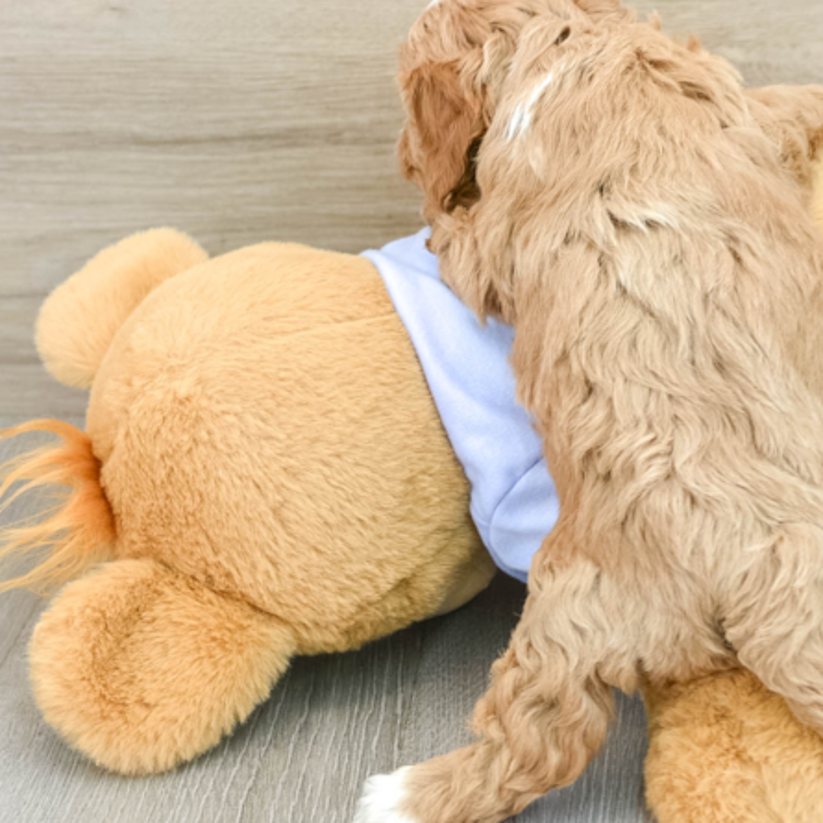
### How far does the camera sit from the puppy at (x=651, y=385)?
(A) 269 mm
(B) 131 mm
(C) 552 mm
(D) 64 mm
(C) 552 mm

